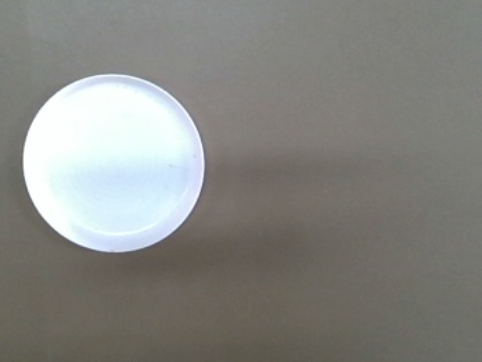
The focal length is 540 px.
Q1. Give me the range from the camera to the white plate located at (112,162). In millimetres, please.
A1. 566 mm

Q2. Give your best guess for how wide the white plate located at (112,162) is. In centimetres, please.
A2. 19 cm

